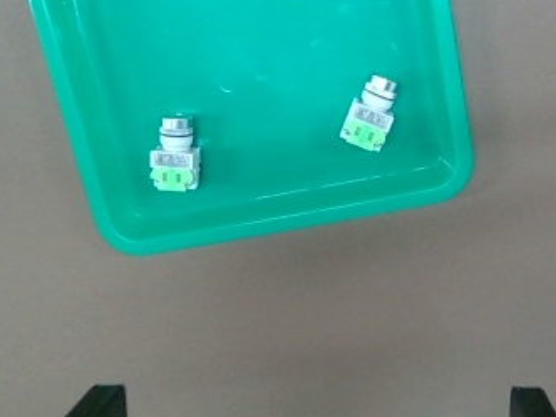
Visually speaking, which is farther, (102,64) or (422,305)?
(422,305)

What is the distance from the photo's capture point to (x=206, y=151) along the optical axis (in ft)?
1.928

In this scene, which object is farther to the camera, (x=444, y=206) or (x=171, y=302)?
(x=171, y=302)

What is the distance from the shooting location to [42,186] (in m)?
0.617

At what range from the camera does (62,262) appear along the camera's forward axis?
25.14 inches

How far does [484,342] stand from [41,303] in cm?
42.4

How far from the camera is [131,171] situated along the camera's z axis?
0.601 metres

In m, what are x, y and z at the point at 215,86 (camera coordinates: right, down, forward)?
(-0.053, -0.106, 0.568)

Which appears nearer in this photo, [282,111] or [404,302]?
[282,111]

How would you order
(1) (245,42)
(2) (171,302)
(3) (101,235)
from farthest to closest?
(2) (171,302) > (3) (101,235) > (1) (245,42)

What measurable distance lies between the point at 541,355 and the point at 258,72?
0.380 meters

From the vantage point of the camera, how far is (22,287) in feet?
2.137

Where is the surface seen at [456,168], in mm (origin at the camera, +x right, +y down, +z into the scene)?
(151, -34, 537)

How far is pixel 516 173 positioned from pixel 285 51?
0.232 m

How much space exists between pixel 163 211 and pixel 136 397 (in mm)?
197

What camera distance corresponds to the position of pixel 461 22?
1.729 ft

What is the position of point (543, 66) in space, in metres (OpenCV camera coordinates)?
(0.229, -0.122, 0.529)

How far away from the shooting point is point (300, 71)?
0.555 metres

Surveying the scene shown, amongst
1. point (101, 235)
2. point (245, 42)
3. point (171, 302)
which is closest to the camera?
point (245, 42)

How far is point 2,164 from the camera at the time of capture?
615 mm

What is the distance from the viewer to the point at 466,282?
1.963 feet

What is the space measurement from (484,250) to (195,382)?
30.9 centimetres

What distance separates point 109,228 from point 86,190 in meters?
0.039
